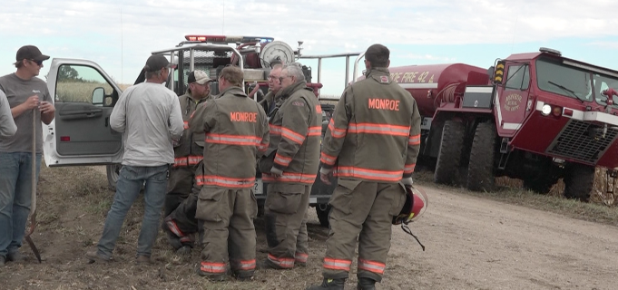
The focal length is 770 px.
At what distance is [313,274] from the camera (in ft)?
22.5

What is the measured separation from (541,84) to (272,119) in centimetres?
767

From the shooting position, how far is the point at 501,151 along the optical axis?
45.1 feet

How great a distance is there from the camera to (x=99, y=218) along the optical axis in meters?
9.02

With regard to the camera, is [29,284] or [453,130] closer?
[29,284]

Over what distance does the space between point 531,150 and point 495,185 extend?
1.64 meters

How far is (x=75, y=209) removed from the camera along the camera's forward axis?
31.6 ft

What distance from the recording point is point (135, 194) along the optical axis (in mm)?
6829

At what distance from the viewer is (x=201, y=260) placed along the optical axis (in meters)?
6.62

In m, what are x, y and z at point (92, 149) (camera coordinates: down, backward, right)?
(0.05, -8.93, -2.52)

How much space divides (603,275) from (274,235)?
3.28 m

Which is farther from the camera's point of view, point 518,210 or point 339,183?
point 518,210

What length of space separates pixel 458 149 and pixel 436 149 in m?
1.40

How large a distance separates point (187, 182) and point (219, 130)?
120 centimetres

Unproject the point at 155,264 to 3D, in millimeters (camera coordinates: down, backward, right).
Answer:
(1071, -6929, -1377)

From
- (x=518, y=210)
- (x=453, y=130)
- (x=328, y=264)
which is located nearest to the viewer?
(x=328, y=264)

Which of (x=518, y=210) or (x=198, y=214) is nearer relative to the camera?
(x=198, y=214)

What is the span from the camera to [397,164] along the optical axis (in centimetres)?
598

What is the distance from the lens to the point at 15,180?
664 centimetres

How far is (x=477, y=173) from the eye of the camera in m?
14.1

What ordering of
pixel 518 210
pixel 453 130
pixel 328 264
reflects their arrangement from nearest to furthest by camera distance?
pixel 328 264, pixel 518 210, pixel 453 130

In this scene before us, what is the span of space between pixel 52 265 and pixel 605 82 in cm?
1032

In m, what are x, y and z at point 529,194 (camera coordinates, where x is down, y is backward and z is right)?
(0.89, -13.97, 3.96)
